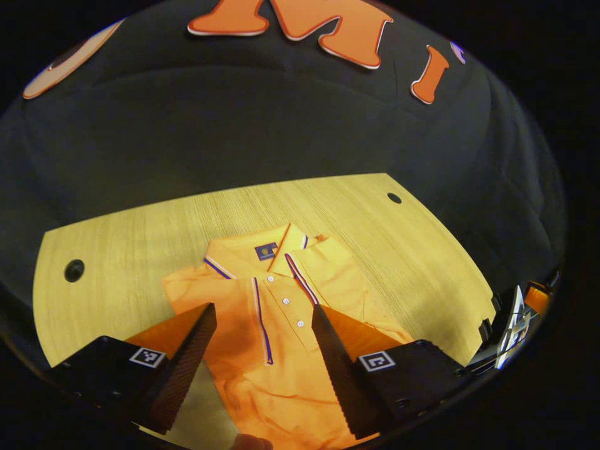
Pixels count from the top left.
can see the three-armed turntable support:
no
point (204, 171) or the orange polo shirt at (272, 325) in front:
the orange polo shirt at (272, 325)
pixel of the light wooden table:
(128, 249)
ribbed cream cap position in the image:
not found
